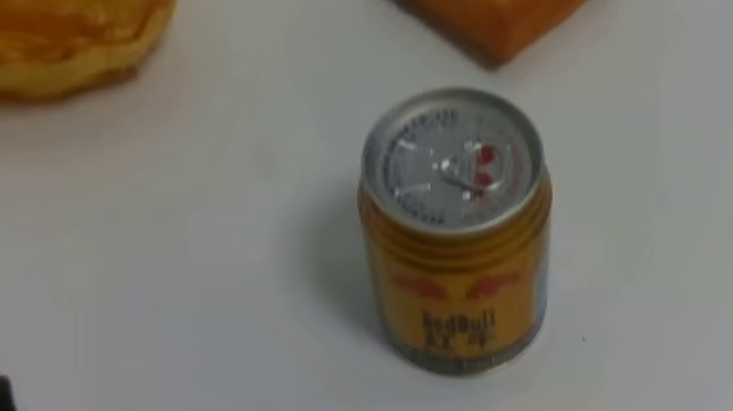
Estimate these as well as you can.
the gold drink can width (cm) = 6
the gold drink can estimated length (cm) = 10
